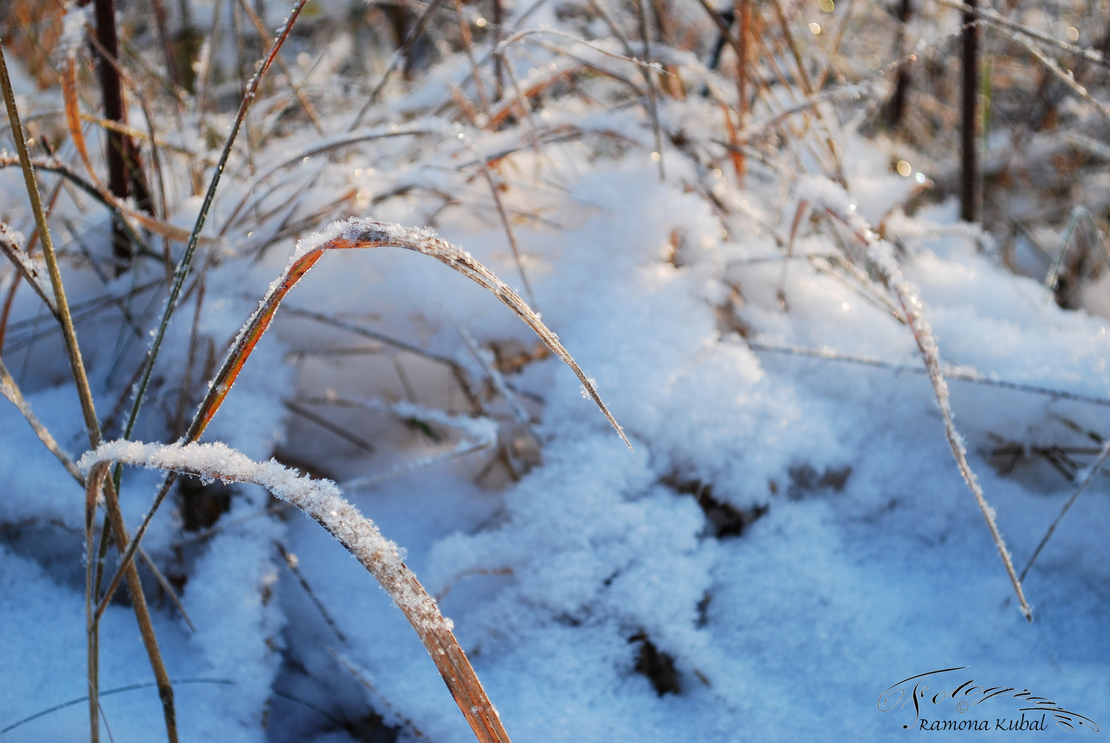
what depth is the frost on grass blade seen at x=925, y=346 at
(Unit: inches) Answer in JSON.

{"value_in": 13.2}

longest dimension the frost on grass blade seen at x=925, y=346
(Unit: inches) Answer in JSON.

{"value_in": 8.3}

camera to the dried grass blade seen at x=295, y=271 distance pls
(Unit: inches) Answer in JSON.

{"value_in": 10.2}

